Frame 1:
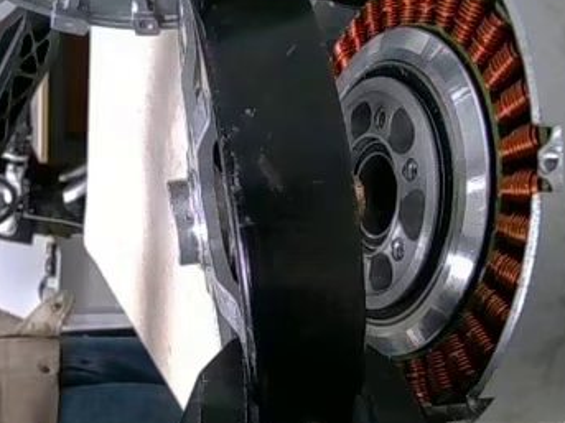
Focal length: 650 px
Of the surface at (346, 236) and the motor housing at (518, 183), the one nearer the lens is the surface at (346, 236).
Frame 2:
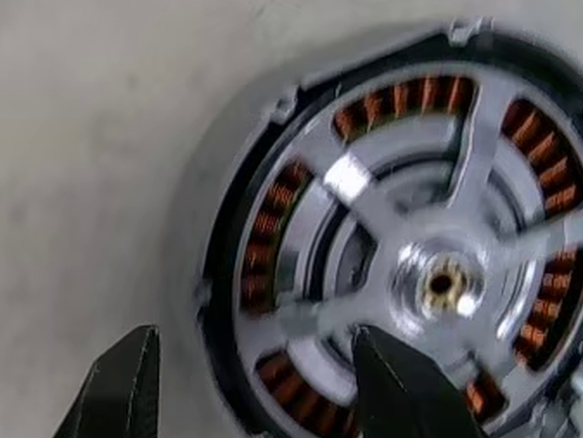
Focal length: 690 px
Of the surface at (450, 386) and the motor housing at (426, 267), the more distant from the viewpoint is the motor housing at (426, 267).
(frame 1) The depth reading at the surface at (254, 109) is 7.5 cm.
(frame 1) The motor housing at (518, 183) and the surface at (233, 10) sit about 4.8 cm from each other.
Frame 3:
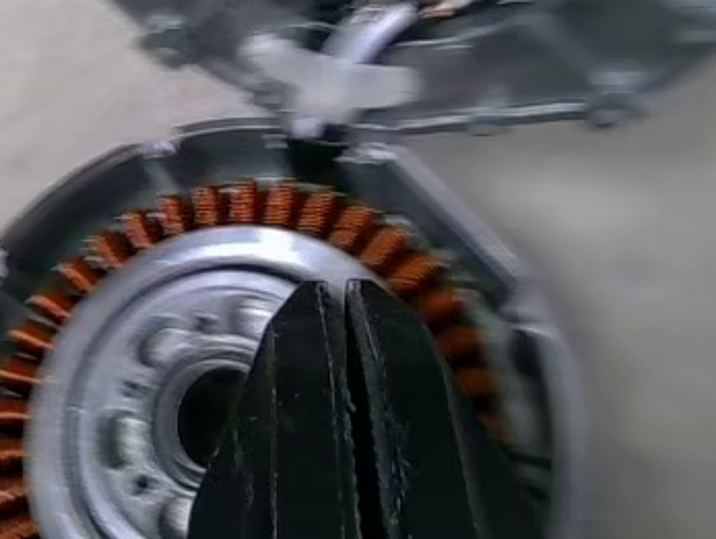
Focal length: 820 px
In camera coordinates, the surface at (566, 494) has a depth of 10.0 cm.
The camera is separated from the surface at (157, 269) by 12.1 cm.
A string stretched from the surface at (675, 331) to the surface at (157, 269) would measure 7.8 cm.
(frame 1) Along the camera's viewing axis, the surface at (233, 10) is 8.5 cm out.
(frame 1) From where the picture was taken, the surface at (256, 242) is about 7.0 cm away.
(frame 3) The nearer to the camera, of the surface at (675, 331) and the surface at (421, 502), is the surface at (421, 502).
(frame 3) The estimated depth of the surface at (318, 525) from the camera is 6.5 cm.
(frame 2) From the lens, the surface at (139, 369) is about 8.4 cm away.
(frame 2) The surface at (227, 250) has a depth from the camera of 12.7 cm.
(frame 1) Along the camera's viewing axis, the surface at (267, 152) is 7.3 cm out.
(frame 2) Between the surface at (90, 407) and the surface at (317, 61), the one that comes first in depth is the surface at (90, 407).
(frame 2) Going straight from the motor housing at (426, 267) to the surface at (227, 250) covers 3.7 cm.
